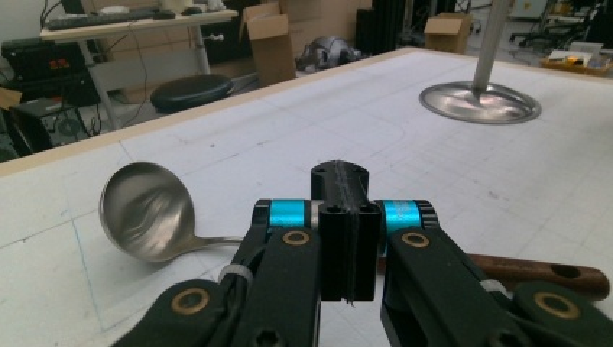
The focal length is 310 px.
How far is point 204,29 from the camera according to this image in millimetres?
2397

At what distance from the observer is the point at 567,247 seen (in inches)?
8.26

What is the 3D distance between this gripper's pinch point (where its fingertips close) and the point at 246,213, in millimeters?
156

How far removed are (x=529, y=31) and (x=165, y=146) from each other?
4172 mm

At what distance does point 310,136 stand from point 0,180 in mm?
321

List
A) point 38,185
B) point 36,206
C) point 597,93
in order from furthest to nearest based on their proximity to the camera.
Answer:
point 597,93
point 38,185
point 36,206

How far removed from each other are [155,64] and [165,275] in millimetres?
1964

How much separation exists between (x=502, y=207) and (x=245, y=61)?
2848 millimetres

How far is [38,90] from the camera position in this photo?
187.8cm

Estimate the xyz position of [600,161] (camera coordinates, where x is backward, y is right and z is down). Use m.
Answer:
(-0.294, 0.278, -0.012)

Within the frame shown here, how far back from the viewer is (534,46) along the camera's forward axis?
3.077 metres

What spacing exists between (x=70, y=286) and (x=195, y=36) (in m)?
1.915

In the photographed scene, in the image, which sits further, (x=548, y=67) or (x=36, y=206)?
(x=548, y=67)

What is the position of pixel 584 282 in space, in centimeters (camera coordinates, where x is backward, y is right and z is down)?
(-17.2, 15.3, 6.0)

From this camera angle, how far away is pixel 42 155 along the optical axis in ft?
1.176

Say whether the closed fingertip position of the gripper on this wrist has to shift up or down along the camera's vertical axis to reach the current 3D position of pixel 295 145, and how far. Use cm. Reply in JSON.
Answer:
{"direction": "up", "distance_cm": 3.9}

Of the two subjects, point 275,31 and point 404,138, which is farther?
point 275,31

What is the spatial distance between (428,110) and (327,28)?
9.950 feet

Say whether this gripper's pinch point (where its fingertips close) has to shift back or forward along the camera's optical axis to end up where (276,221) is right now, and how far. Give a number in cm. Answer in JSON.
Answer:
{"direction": "back", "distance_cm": 3.1}

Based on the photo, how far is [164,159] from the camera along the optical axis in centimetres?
33.5

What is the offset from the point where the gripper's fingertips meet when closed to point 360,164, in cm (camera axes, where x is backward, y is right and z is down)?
(-19.6, 4.4, -1.7)

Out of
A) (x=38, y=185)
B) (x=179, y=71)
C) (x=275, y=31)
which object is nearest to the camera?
(x=38, y=185)

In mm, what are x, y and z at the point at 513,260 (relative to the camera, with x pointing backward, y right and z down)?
(-184, 122, 52)

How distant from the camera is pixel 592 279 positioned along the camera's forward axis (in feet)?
0.564

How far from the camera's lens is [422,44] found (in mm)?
3295

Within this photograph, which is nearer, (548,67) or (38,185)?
(38,185)

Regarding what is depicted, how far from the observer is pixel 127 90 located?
7.101 ft
